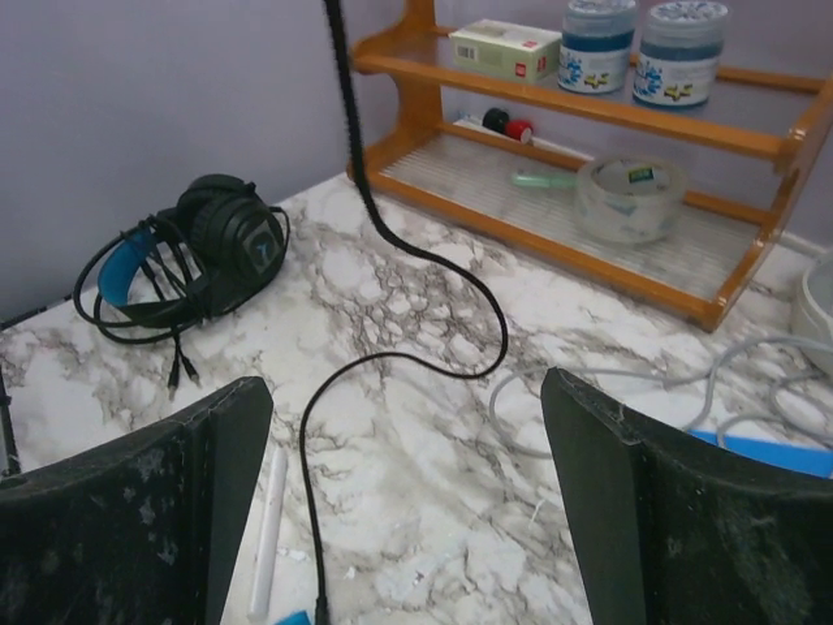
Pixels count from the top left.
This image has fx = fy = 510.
**Question:** Along the viewing direction, how far away is the tape roll located at (631, 198)? Reply in plain English.
**Answer:** The tape roll located at (631, 198) has a depth from the camera of 51.1 centimeters.

**Question:** I'm about to grab the tape roll located at (631, 198). How wide is it? Reply in plain English.
**Answer:** A grasp on the tape roll located at (631, 198) requires a jaw opening of about 10.6 centimeters.

**Question:** Depth estimate for the black headphones located at (228, 240), please. Reply in plain English.
**Answer:** The range from the camera to the black headphones located at (228, 240) is 51.0 centimeters.

**Question:** Say the depth of the wooden rack located at (547, 251). Reply in plain English.
**Answer:** From the viewpoint of this photo, the wooden rack located at (547, 251) is 53.2 centimeters away.

**Question:** What depth would a depth sensor at the camera report for the small box located at (506, 50)? Reply in plain English.
**Answer:** The camera is separated from the small box located at (506, 50) by 50.9 centimeters.

